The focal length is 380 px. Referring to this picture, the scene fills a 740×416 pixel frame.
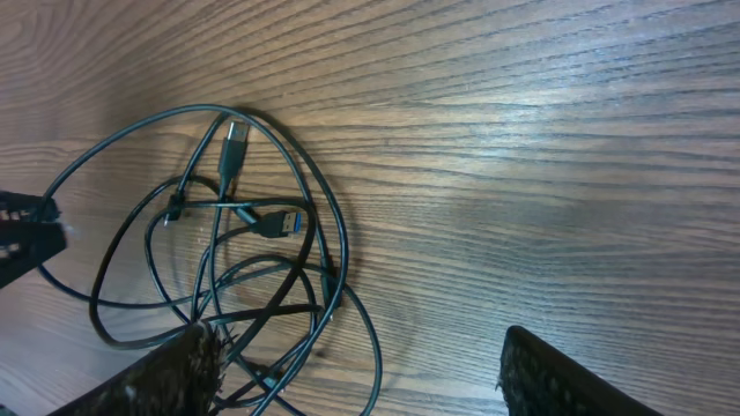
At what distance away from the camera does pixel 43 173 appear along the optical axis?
1.364 ft

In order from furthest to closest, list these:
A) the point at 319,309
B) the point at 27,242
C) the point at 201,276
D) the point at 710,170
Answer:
the point at 201,276, the point at 319,309, the point at 27,242, the point at 710,170

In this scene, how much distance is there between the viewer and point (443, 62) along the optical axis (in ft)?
0.64

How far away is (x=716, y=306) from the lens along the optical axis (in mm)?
159

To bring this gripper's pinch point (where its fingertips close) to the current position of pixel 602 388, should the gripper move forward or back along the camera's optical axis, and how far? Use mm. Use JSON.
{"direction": "back", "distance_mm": 31}

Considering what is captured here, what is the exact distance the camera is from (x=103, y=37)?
0.32 m

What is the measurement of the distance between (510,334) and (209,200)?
0.856 feet

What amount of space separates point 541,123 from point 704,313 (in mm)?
109

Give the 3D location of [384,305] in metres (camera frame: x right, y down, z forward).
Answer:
(0.011, 0.063, 0.238)

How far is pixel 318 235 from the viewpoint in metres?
0.25

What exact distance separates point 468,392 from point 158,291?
277 mm

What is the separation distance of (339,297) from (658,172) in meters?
0.18

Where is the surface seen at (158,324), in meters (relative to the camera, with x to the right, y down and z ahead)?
(-0.201, 0.114, 0.361)

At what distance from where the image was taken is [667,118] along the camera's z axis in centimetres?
15.6

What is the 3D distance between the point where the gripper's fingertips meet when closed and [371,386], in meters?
0.18

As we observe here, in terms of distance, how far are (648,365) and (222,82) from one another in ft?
0.99

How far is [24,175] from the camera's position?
1.435 feet

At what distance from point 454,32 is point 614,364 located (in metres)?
0.18

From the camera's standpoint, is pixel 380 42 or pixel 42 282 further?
pixel 42 282

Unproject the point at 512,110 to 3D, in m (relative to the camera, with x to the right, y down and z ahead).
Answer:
(0.071, -0.047, 0.183)

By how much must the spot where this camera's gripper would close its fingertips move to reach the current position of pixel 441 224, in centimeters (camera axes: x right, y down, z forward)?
(4.2, -2.5, 11.6)

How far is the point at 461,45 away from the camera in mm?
188

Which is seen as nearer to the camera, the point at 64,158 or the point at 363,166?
the point at 363,166

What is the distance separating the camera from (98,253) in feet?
1.28

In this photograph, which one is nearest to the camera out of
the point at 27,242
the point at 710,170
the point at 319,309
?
the point at 710,170

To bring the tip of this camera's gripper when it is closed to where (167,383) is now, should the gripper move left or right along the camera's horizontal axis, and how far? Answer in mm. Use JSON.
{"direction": "left", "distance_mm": 36}

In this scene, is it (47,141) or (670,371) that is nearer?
(670,371)
